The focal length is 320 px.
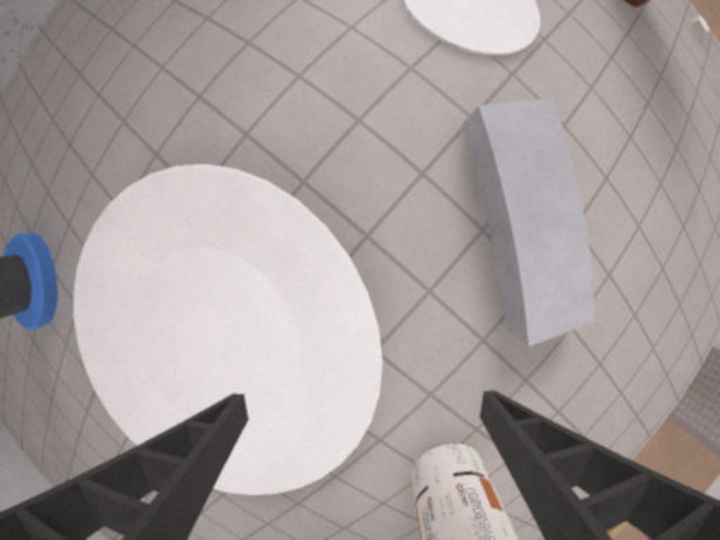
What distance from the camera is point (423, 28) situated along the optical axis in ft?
0.54

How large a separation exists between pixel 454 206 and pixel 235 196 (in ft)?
0.41

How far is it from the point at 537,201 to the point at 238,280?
0.17 m

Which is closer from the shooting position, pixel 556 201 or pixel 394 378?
pixel 556 201

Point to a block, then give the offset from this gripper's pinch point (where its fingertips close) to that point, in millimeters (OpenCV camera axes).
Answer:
[533,217], offset (89, -71, 56)

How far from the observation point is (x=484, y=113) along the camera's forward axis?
0.467ft

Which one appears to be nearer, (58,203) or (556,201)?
(556,201)

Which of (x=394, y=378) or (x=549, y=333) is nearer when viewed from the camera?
(x=549, y=333)

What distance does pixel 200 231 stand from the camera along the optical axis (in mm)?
177

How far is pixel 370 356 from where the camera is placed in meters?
0.17

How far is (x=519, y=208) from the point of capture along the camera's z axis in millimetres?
148

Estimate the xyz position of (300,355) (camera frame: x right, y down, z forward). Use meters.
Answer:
(-0.036, 0.052, 0.189)

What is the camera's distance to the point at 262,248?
6.95 inches

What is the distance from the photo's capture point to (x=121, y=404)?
0.604 ft

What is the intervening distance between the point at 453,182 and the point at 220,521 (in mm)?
347

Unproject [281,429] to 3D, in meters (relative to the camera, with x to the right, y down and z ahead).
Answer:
(-0.052, 0.107, 0.193)

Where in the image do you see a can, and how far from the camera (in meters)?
(457, 497), 0.144 meters

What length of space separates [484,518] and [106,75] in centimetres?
40.0

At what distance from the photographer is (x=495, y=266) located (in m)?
0.18

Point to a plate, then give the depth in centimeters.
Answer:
[227,321], 18.8 centimeters
